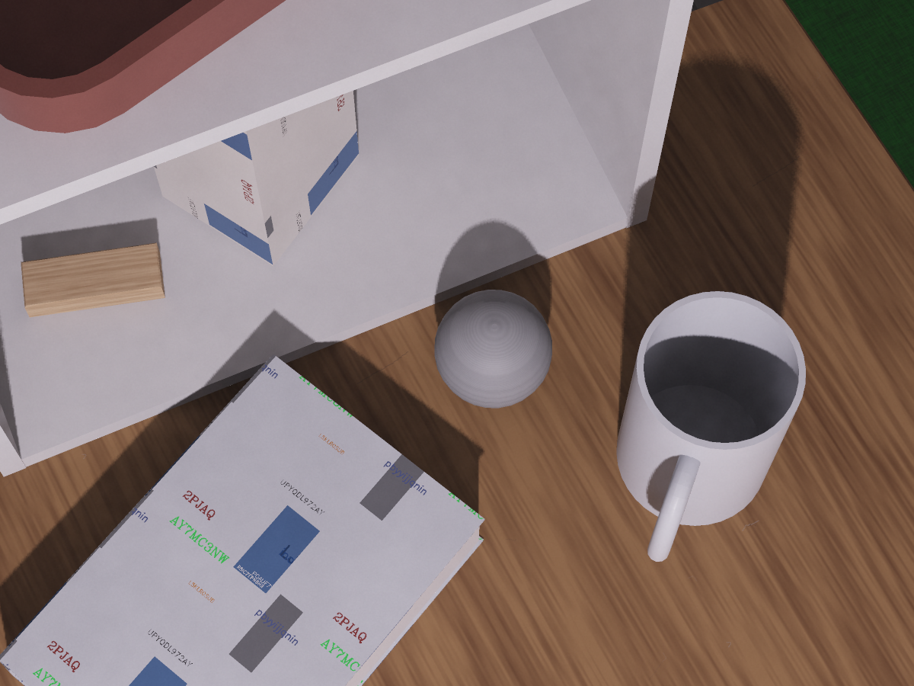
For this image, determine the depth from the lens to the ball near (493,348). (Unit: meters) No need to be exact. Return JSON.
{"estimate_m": 0.95}
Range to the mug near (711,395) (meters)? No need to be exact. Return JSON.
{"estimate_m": 1.00}
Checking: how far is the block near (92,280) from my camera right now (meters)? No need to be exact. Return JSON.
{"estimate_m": 1.00}
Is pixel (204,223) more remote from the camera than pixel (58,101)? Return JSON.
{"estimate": true}
